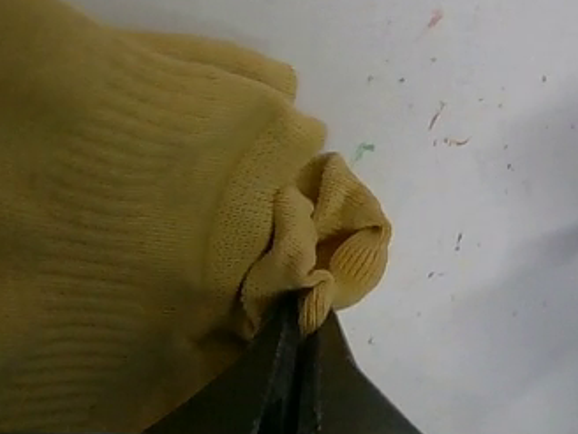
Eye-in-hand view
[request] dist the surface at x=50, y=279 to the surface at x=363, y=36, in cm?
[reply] 9.0cm
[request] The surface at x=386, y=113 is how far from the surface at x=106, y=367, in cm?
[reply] 9.3cm
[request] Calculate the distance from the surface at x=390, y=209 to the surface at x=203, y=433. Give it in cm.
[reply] 12.1cm
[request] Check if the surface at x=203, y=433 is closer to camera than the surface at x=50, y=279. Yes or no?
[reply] Yes
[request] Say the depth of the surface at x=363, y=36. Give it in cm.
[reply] 16.0cm
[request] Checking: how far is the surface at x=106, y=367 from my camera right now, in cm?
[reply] 12.7cm
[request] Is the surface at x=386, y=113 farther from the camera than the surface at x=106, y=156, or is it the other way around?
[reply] The surface at x=386, y=113
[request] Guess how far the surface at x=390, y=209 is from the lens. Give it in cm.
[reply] 19.2cm
